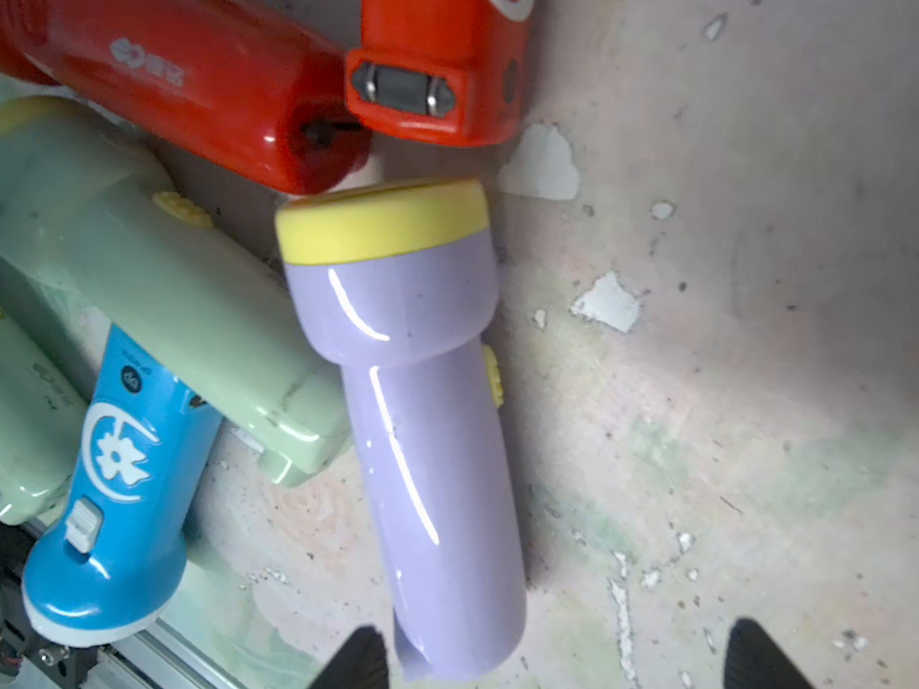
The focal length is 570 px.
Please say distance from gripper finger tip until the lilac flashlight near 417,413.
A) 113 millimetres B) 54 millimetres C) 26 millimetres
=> B
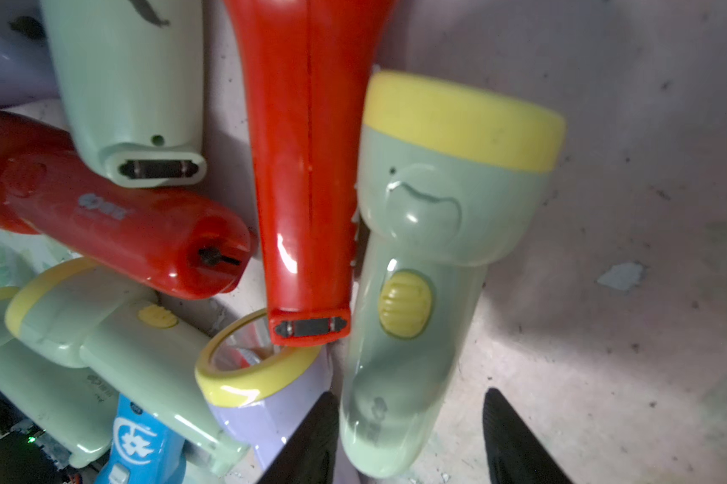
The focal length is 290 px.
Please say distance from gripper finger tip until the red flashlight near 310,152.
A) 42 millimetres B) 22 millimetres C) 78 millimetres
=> C
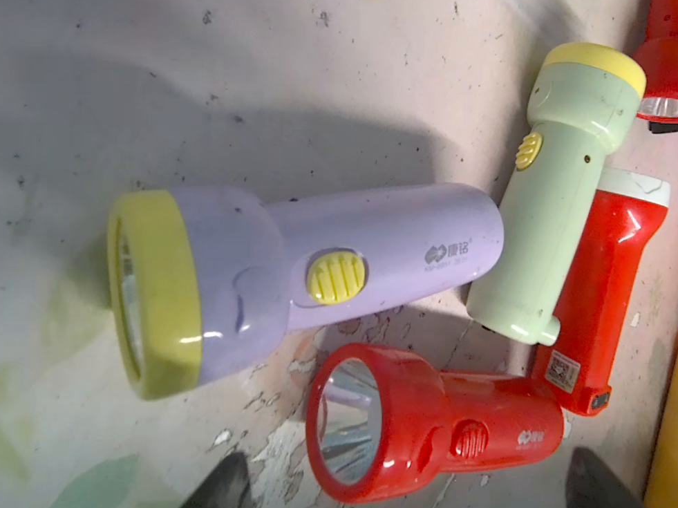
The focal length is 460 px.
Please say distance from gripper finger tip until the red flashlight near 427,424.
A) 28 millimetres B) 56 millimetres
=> B
